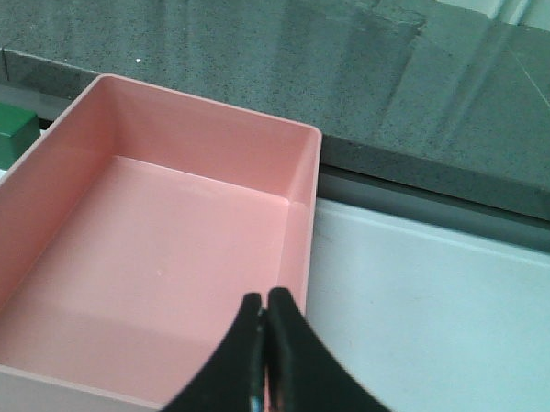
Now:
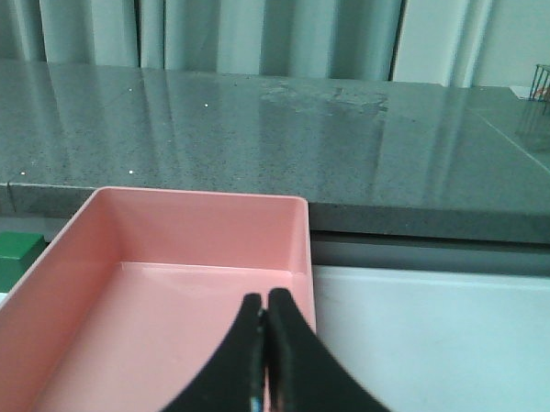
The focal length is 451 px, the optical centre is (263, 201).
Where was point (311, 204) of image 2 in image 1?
[325, 136]
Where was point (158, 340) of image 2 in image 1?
[146, 248]
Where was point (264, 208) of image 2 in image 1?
[276, 132]
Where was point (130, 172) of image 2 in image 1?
[137, 60]
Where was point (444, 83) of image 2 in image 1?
[491, 15]
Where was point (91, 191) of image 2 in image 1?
[93, 75]
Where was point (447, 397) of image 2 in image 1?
[415, 352]
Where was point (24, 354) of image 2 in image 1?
[9, 245]
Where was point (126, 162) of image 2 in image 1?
[133, 48]
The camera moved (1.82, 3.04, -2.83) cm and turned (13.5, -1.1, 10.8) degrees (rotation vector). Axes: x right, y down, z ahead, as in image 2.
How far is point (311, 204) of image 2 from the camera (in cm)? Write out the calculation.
Same point in image 1: (325, 136)
Lens distortion: small
With the camera's turn undone = (325, 136) rotated by (-13.5, 1.1, -10.8) degrees = (330, 231)
Parallax in y = 231 − 204 = 27 px
Pixels from centre = 231 − 201 = 30 px
Depth = (focal length × move down − pixels from centre × move ahead) / parallax = (451 × 3.04 − 30 × (-2.83)) / 27 = (1371.04 − (-84.9)) / 27 = 1455.94 / 27 = 53.9 cm
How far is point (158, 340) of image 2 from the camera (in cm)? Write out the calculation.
Same point in image 1: (146, 248)
Lens distortion: small
With the camera's turn undone = (146, 248) rotated by (-13.5, 1.1, -10.8) degrees = (170, 381)
Parallax in y = 381 − 340 = 41 px
Pixels from centre = 381 − 201 = 180 px
Depth = (focal length × move down − pixels from centre × move ahead) / parallax = (451 × 3.04 − 180 × (-2.83)) / 41 = (1371.04 − (-509.4)) / 41 = 1880.44 / 41 = 45.9 cm
